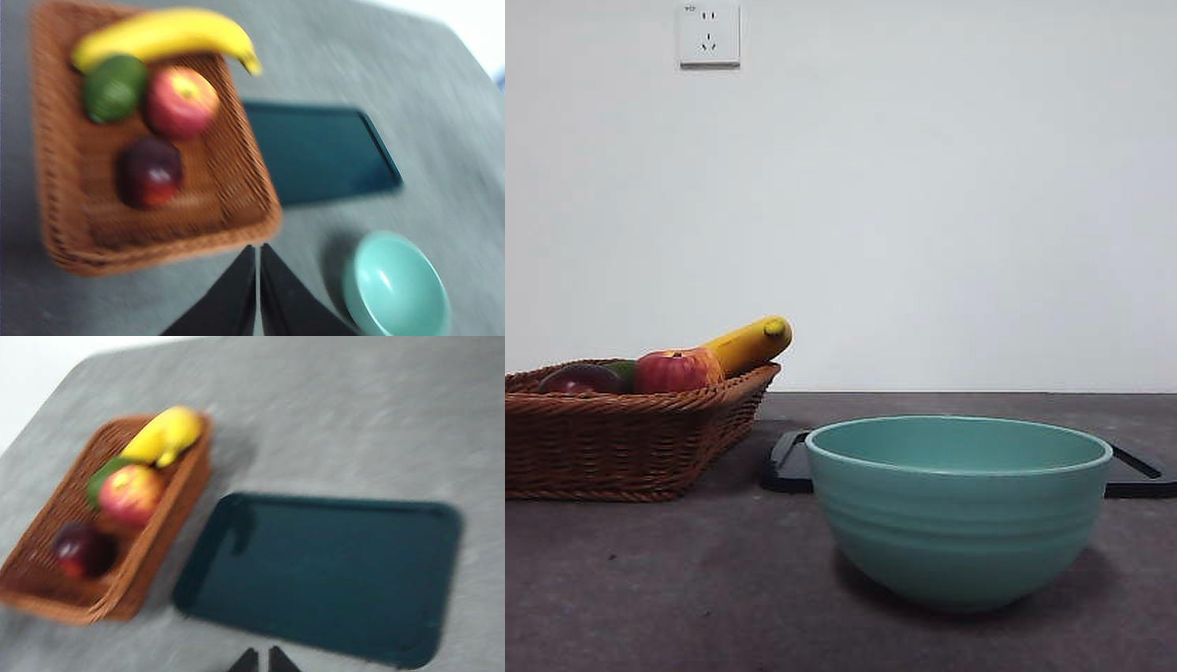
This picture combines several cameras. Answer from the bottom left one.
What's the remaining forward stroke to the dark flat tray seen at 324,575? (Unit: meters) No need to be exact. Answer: 0.29
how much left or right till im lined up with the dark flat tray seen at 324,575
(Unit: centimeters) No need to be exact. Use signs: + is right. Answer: +6
